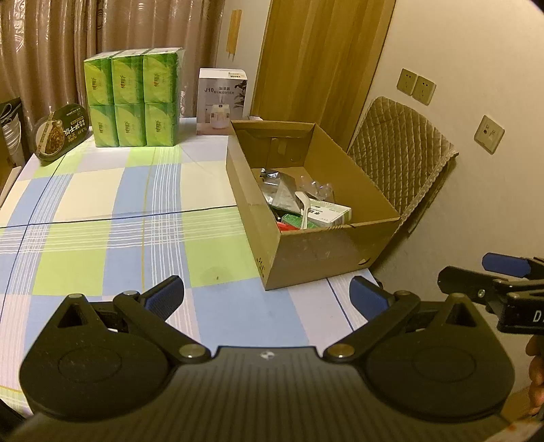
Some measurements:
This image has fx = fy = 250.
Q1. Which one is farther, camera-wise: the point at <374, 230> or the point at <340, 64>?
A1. the point at <340, 64>

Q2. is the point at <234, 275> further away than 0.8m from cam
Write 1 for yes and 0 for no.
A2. 0

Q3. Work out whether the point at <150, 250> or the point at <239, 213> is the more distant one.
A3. the point at <239, 213>

